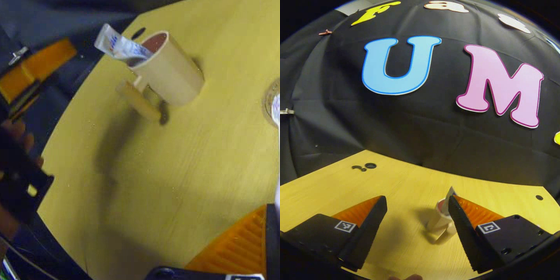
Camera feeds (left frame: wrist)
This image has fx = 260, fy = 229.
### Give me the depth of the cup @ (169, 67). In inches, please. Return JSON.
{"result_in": 13.1}

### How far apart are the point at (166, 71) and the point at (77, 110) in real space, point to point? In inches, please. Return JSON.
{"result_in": 16.2}

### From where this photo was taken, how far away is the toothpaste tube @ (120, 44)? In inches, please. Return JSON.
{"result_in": 12.8}

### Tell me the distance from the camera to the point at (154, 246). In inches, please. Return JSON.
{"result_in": 12.0}

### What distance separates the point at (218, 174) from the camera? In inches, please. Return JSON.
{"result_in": 11.0}

